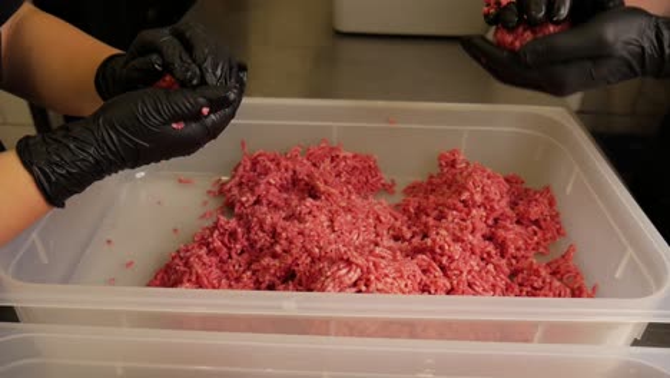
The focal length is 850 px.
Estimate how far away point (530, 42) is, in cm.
67.3
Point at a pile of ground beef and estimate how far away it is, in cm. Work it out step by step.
Pixel: (372, 232)
Edge pixels: (183, 245), (561, 232)
Apparent span = √((561 - 183)² + (245 - 232)²) = 378 px
Physical span ≈ 33.0 cm
Depth = focal length × physical span / apparent span = 850 × 33.0 / 378 = 74.2 cm
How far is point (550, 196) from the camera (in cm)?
79.7
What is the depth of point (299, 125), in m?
0.842
